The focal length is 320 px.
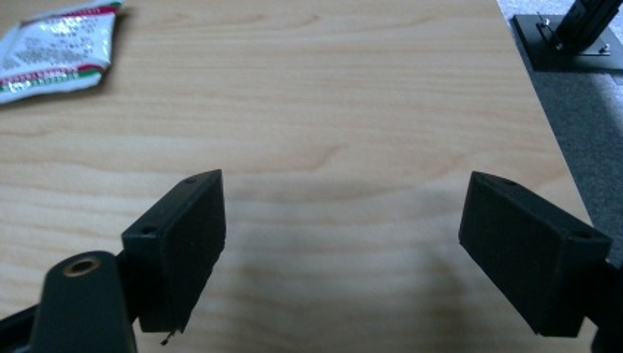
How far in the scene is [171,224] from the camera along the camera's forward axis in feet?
0.219

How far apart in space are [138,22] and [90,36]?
30 mm

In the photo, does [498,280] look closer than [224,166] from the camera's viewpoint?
Yes

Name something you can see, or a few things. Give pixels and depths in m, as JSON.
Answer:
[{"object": "packet", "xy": [58, 47], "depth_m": 0.168}]

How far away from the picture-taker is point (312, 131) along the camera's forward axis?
0.143 meters

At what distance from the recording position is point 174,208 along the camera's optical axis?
73 millimetres

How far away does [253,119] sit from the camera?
148 millimetres

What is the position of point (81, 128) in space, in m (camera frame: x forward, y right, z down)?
(0.148, -0.107, -0.022)

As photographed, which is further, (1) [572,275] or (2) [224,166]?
(2) [224,166]

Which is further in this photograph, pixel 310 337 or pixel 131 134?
pixel 131 134

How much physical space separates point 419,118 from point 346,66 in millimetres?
48

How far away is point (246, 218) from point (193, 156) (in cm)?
3.9

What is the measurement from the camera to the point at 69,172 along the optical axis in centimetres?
13.5

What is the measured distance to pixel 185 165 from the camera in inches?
5.32

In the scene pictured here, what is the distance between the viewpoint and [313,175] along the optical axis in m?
0.131

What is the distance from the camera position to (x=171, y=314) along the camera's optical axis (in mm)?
67

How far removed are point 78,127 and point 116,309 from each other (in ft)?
0.438

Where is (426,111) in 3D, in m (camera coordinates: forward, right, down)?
(0.147, 0.054, -0.030)
